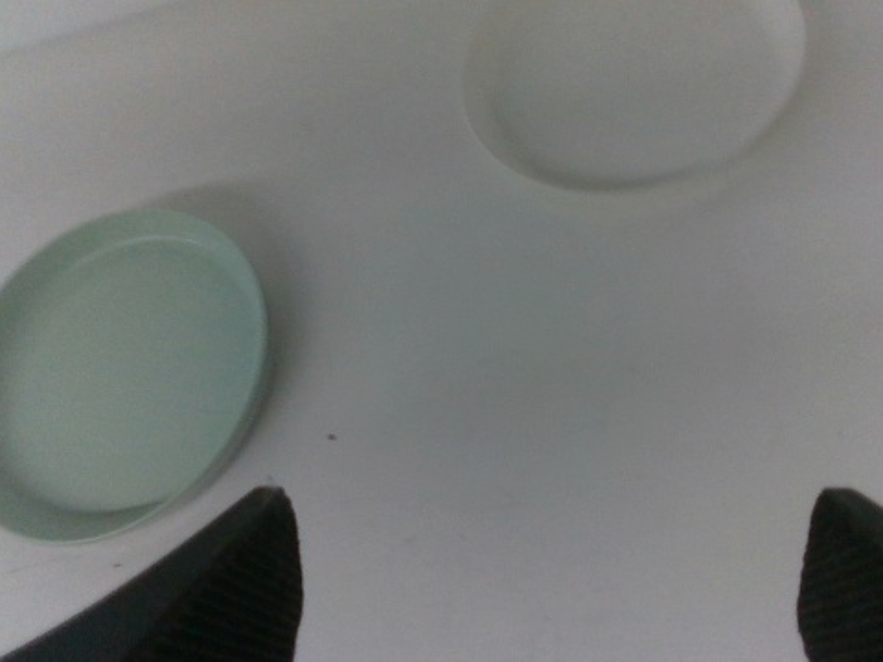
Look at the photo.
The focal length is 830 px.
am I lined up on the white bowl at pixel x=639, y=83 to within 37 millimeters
Nope
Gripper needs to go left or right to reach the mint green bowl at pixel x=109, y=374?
Left, no doubt.
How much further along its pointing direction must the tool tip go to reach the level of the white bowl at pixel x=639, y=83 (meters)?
Around 0.382 meters forward.
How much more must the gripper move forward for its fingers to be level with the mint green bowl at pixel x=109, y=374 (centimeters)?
Still 32.9 centimeters.
